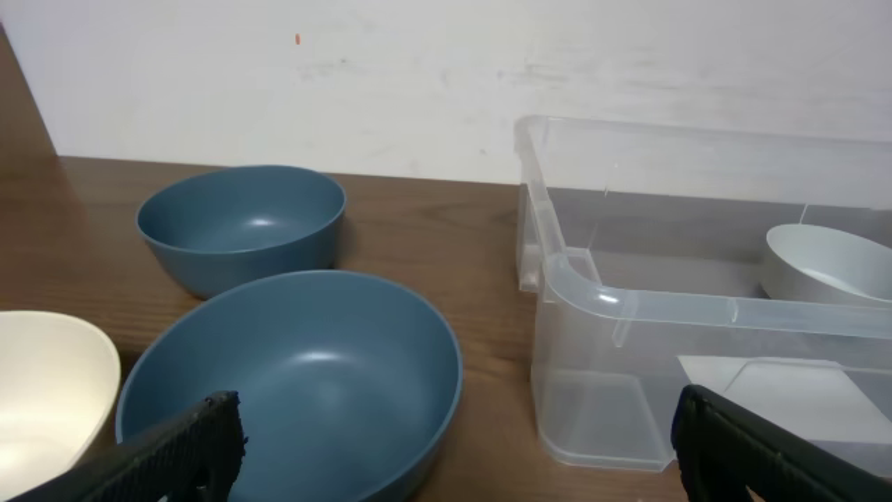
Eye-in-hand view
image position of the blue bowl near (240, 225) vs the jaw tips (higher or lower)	higher
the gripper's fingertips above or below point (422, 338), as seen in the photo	below
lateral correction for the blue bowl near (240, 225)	left
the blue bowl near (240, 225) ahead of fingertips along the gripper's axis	356 millimeters
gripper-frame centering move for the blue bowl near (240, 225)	left by 215 millimeters; down by 107 millimeters
